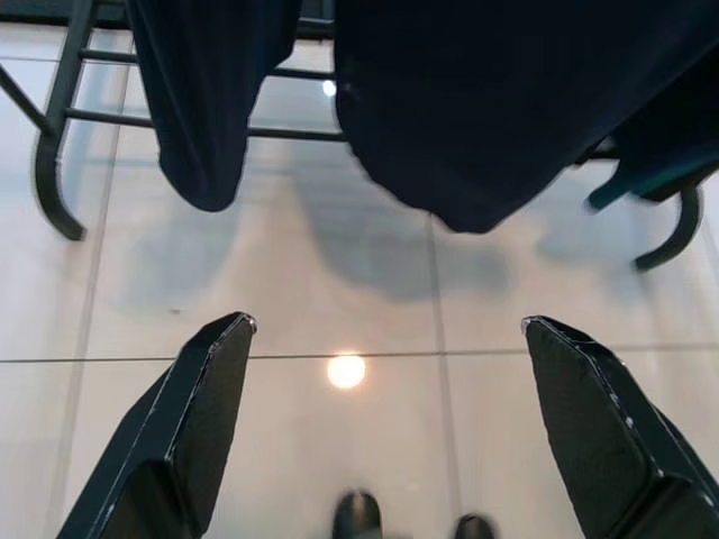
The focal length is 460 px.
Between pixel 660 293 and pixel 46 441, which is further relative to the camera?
pixel 660 293

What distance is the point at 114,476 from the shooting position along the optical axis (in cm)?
6.3

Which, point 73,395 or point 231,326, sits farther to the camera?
point 73,395

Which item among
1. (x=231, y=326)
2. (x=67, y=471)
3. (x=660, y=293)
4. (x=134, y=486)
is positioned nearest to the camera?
(x=134, y=486)

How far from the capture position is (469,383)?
2.295 ft

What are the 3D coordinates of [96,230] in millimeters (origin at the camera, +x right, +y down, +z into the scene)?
(-426, -56, 729)

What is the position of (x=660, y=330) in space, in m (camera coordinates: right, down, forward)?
(0.512, 0.112, 0.784)

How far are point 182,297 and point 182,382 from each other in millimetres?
650

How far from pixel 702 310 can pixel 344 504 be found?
0.70 m

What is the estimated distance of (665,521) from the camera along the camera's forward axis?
66mm

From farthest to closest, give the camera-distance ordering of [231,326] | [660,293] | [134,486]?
[660,293] > [231,326] > [134,486]

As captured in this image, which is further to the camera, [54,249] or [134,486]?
[54,249]

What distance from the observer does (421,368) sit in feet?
2.31

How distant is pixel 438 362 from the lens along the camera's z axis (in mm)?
712

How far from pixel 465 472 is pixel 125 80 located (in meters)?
0.91

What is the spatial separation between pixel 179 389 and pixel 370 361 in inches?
25.17

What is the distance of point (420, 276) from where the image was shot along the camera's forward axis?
2.551 feet

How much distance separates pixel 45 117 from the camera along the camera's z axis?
634 mm

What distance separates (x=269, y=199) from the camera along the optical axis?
0.82 metres

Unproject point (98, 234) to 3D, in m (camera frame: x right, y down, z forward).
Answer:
(-0.422, -0.051, 0.727)

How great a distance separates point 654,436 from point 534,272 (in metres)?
0.77

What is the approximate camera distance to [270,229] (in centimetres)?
79.0

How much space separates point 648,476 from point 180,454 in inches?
2.69
